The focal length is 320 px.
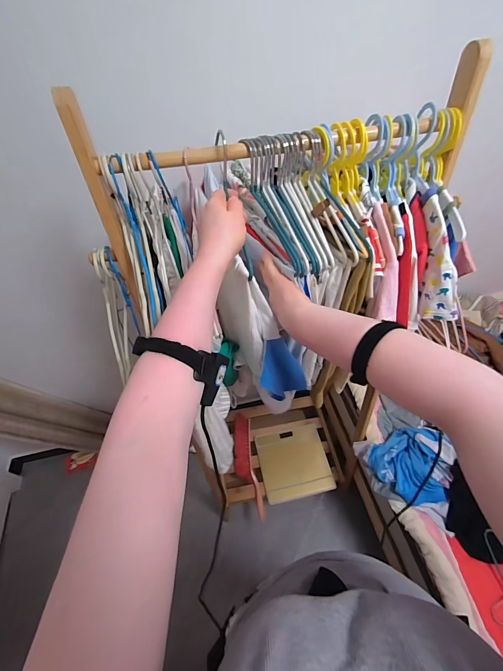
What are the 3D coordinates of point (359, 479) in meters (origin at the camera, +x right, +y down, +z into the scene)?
(0.428, 0.571, 1.253)

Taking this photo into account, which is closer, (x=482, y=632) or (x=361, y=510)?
(x=482, y=632)

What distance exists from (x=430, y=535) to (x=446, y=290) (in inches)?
29.81

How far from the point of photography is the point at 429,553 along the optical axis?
86.8 centimetres

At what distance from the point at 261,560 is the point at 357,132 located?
5.131 ft

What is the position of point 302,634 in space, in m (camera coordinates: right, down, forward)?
(0.041, 0.243, 0.258)

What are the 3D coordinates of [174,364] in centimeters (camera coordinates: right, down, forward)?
(-8.2, 3.1, 33.7)

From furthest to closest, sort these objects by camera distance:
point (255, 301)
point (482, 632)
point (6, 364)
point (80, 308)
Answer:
1. point (80, 308)
2. point (6, 364)
3. point (482, 632)
4. point (255, 301)

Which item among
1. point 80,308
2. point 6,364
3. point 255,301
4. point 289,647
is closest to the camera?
point 289,647

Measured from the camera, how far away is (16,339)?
114.1 centimetres

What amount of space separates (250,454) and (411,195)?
3.919 feet

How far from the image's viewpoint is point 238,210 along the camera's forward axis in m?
0.426

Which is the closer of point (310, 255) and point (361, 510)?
point (310, 255)

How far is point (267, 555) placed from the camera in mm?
1380

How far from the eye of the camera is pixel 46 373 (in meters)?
1.240

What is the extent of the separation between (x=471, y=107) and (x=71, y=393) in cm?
147.3

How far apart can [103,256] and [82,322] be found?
3.013 feet

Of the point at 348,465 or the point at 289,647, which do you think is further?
the point at 348,465

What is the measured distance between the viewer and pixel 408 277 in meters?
0.504

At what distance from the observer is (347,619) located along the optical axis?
283 mm

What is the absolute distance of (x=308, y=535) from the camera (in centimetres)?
143.4

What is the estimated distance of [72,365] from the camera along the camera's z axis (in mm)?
1302

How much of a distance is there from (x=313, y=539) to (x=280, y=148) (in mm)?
1559
